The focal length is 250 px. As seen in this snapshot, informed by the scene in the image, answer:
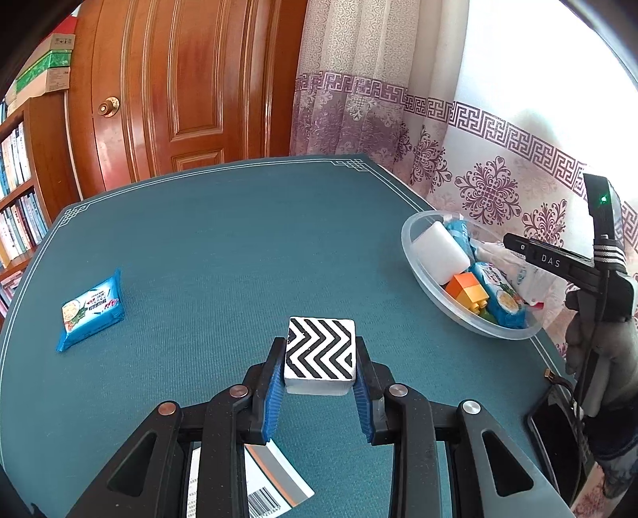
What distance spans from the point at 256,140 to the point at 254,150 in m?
0.043

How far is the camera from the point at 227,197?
1.163 feet

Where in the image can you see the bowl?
(431, 295)

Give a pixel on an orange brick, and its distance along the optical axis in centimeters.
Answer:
(467, 291), 22.0 centimeters

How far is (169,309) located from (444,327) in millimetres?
275

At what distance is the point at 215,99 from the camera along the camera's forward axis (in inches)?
23.08

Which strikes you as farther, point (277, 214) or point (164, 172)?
point (164, 172)

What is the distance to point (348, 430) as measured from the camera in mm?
153

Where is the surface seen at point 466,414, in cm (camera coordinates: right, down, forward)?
(4.7, 4.4, 6.0)

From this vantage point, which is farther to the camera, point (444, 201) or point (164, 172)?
point (164, 172)

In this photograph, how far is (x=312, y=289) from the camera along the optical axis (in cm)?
24.5

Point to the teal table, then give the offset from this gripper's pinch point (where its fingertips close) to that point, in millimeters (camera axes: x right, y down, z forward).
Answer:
[223,255], offset (-110, -63, 133)

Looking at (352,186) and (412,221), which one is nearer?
(412,221)

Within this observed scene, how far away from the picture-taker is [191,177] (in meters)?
0.399

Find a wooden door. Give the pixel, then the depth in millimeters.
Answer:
[180, 92], 512 millimeters

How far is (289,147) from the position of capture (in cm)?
75.7

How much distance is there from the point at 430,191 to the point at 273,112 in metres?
0.627

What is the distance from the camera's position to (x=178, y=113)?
22.13 inches

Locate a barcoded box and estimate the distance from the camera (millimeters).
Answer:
(259, 486), 104 millimeters

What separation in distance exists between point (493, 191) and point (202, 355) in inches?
19.73

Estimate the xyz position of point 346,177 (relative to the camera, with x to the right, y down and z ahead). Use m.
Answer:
(0.049, -0.200, 0.449)

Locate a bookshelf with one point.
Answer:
(16, 191)

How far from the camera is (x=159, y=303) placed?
0.207 meters
